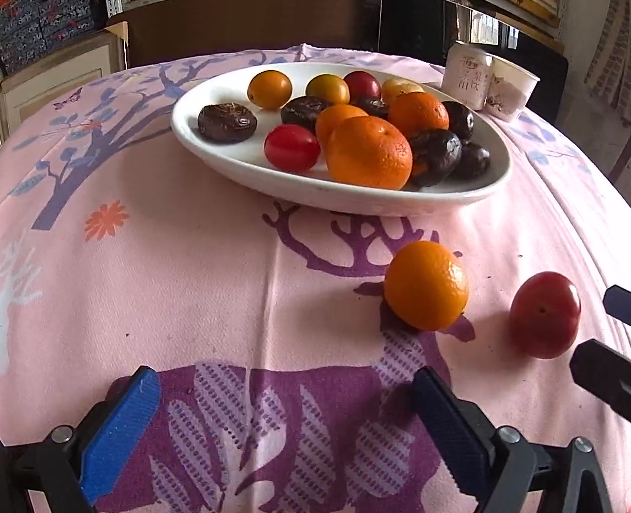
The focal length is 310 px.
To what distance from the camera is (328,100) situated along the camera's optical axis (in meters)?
0.224

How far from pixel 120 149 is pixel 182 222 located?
127mm

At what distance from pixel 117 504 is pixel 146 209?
156mm

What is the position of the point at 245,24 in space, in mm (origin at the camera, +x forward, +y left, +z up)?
(806, 208, 795)

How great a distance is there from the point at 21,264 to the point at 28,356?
0.072m

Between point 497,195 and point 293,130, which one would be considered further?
point 497,195

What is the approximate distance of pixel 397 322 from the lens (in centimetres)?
13.0

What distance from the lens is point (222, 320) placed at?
0.402 ft

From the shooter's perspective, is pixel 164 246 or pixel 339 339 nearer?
pixel 339 339

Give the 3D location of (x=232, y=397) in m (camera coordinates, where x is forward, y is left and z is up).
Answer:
(0.102, 0.030, -0.052)

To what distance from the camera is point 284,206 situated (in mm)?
172

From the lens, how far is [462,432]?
0.071 metres

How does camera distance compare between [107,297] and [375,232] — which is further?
[375,232]

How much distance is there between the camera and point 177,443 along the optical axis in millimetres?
88

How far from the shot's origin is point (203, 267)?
13.9cm

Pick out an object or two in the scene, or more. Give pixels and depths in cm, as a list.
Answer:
- pink tablecloth (190, 296): 12.9 cm

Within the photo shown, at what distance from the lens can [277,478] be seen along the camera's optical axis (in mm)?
85

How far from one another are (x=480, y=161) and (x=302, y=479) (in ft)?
0.671
